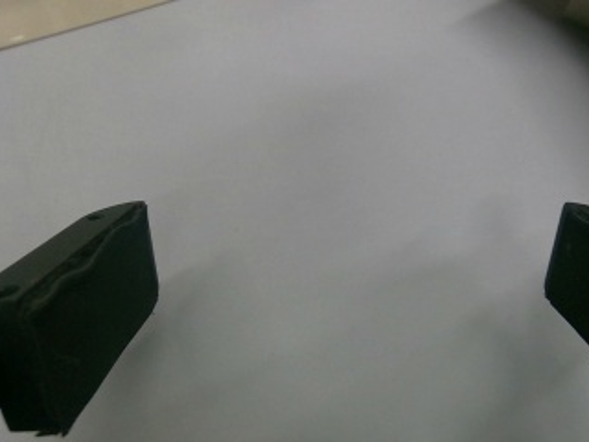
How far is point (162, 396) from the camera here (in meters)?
0.102

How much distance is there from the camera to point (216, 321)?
109 millimetres

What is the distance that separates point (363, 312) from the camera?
10.7 centimetres

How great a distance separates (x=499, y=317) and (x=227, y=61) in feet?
0.403

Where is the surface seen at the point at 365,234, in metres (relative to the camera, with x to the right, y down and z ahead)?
(0.021, 0.004, 0.116)

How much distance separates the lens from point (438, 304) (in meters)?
0.106

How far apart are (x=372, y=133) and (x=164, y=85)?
0.244 feet

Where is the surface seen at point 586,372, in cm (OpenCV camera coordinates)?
(7.5, 3.9, 9.7)

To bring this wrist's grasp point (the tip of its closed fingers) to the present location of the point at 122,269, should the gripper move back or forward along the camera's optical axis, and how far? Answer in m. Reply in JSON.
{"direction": "back", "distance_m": 0.034}

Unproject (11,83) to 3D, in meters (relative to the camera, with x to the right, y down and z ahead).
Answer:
(-0.099, -0.048, 0.147)

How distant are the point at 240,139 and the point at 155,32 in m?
0.060

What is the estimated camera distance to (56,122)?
0.139 meters

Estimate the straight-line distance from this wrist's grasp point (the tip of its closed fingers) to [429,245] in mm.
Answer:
21

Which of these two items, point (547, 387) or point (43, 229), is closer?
point (547, 387)

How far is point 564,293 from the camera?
79 mm

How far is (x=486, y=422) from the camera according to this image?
9.4cm

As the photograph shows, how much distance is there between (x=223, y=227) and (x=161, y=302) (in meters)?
0.027

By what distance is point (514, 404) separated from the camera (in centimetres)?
9.5

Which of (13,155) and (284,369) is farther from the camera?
(13,155)

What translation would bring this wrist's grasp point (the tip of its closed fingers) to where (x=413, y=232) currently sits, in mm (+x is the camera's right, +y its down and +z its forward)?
(17, -4, 3)

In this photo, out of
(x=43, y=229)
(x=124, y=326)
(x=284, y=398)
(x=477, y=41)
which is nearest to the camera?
(x=124, y=326)

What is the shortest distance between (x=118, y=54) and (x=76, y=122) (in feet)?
0.103

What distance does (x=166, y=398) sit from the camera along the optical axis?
0.102 metres

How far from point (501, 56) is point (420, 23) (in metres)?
0.033

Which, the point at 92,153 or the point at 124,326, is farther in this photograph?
the point at 92,153

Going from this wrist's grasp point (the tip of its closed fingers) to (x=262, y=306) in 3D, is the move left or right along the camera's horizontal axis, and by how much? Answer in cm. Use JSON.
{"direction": "left", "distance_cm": 2.7}

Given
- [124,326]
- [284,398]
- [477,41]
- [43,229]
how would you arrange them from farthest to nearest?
1. [477,41]
2. [43,229]
3. [284,398]
4. [124,326]
